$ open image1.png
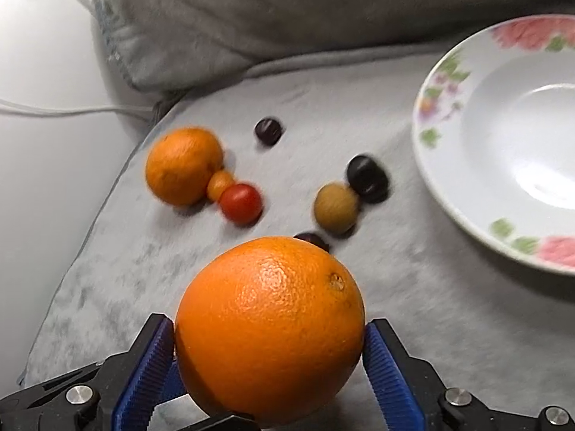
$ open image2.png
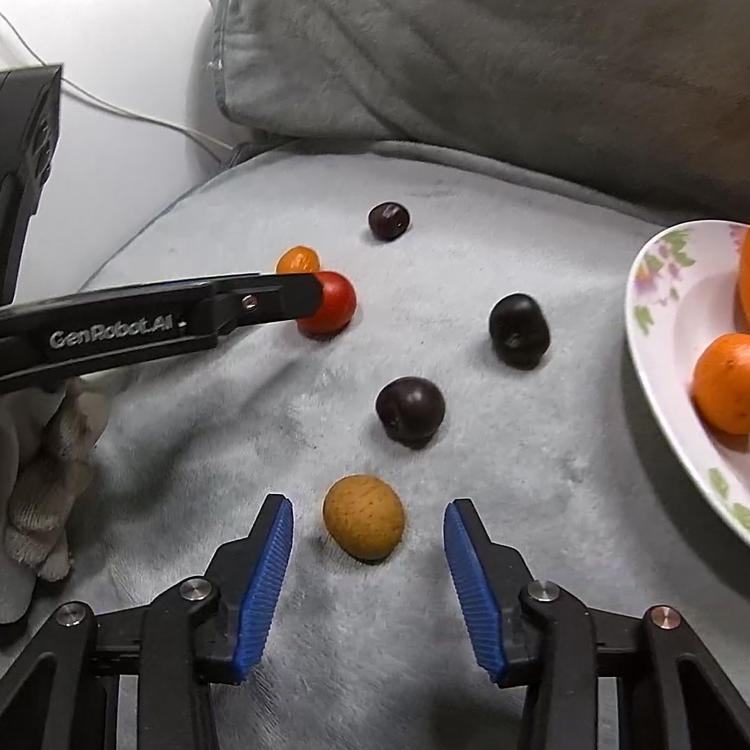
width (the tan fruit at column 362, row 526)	0.028 m
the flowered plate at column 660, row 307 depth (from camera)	0.137 m
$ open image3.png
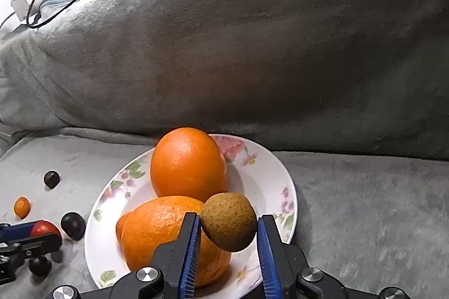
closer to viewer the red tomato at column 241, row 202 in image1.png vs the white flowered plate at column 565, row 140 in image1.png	The white flowered plate
